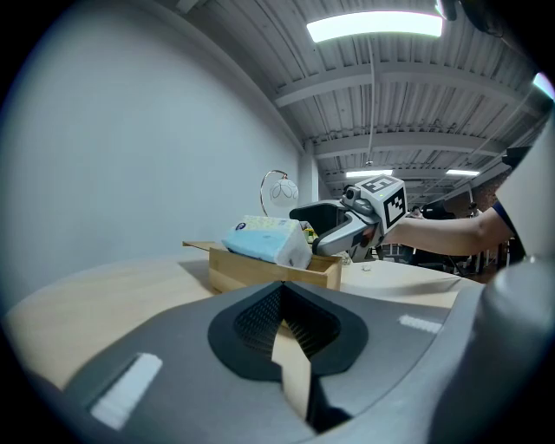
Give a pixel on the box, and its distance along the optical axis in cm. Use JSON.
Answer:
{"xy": [270, 271], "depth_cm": 16.4}

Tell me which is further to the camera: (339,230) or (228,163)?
(228,163)

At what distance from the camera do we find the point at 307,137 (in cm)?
267.6

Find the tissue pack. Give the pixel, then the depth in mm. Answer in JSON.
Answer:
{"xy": [264, 243], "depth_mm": 191}

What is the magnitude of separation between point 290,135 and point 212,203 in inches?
78.40

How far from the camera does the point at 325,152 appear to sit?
2.673 metres

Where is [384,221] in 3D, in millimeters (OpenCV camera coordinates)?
(166, 1, 172)

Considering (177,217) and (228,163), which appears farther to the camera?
(228,163)

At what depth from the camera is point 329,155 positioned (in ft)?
8.951

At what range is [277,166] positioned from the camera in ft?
6.183

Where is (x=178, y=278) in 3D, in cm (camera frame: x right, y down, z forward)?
(-24.6, 14.2, 26.2)

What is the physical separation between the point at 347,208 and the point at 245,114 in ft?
5.695

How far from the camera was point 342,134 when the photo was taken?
7.980 feet

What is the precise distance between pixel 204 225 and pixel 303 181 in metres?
2.177

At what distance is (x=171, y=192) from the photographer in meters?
0.756

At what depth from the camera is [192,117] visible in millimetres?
794

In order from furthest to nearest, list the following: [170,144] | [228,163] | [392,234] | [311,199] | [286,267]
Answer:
[311,199], [228,163], [170,144], [392,234], [286,267]

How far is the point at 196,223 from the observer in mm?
927

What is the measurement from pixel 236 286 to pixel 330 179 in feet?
14.659
